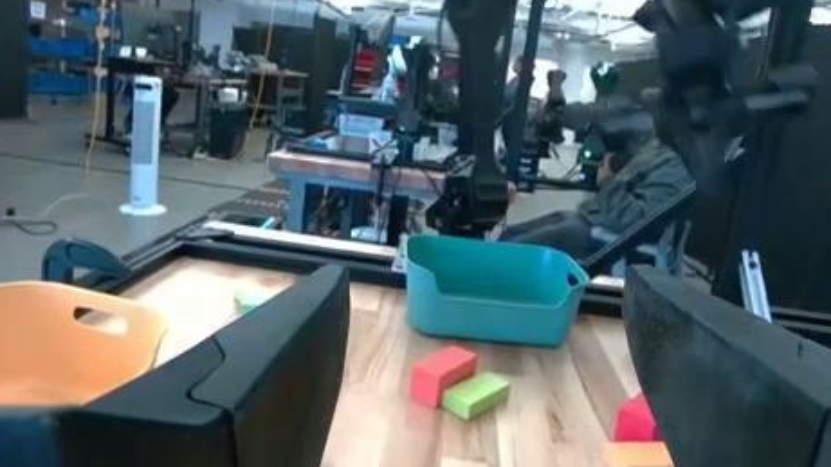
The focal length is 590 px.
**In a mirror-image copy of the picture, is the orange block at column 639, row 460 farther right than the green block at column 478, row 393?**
no

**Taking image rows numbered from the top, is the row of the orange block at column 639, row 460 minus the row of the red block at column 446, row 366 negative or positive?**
positive

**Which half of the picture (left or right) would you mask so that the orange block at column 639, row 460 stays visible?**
left

